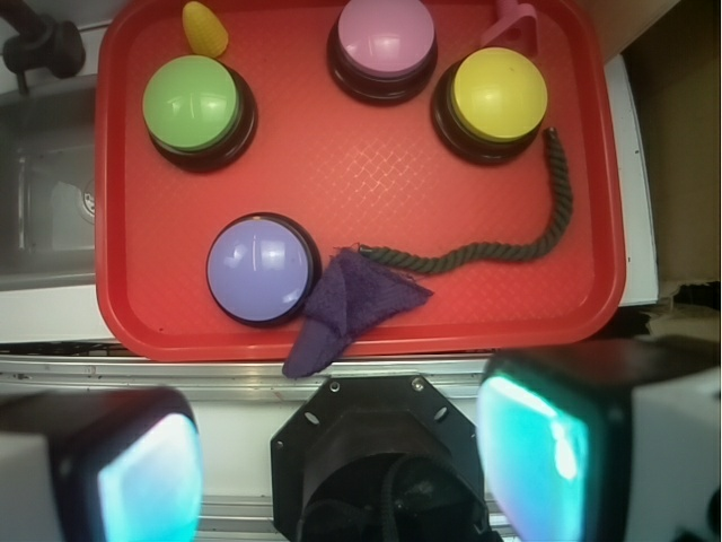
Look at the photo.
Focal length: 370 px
Q: What distance is pixel <64, 102> from the camera at in inches? Round it. Return JSON.
A: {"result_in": 11}
Q: Depth estimate for pixel <161, 80>, please. Measure in inches. Round it. Return JSON.
A: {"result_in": 10}
Q: What distance separates pixel <253, 104> from the camera in inches? Round it. Return JSON.
A: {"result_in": 11}
Q: Please report the distance between the lens and pixel <640, 305>. Measure in inches. Round it. Return JSON.
A: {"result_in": 12}
Q: From pixel <318, 232>, how far is pixel <64, 102> in inches? Round it. Return JSON.
A: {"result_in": 9}
